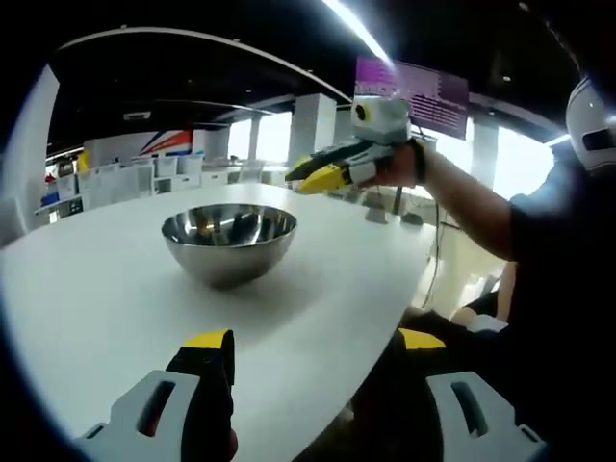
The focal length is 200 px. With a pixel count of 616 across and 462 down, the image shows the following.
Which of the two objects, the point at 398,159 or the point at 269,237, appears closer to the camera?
the point at 398,159

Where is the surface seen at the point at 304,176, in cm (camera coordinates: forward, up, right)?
(26.0, 7.6, -1.2)

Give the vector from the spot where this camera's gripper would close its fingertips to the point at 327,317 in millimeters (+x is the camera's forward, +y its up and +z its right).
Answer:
(110, -50, 19)

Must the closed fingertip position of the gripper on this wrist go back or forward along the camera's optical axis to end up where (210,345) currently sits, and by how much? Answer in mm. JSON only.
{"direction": "back", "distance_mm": 53}

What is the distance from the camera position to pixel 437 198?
27.2cm

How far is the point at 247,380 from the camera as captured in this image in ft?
0.452

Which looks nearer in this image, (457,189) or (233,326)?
(233,326)

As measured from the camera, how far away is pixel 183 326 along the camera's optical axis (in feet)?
0.584

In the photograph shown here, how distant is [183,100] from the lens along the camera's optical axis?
3.489 meters

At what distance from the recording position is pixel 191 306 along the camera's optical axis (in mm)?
211

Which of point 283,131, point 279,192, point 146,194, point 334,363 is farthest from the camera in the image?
point 283,131

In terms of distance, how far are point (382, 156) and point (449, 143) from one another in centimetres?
446.0

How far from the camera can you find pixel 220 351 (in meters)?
0.069

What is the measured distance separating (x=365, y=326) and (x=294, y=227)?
0.158 meters

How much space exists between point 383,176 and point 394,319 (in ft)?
0.642

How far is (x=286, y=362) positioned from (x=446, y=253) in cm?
295.7

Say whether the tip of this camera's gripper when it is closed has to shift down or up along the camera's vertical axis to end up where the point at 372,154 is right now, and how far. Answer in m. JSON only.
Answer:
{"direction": "up", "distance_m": 0.149}

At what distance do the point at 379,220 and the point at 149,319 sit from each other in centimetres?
68.7

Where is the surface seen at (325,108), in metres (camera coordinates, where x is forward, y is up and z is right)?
(3.965, 2.853, 0.262)

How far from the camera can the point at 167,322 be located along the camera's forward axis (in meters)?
0.175

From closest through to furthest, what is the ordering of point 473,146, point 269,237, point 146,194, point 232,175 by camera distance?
1. point 269,237
2. point 146,194
3. point 232,175
4. point 473,146

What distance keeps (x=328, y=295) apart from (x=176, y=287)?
22.2 cm

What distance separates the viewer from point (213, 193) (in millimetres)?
896

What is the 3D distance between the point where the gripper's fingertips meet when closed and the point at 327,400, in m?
0.089

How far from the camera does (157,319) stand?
175 millimetres

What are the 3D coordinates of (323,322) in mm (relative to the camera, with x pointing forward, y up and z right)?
(224, -103, 11)

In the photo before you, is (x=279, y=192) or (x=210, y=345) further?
(x=279, y=192)
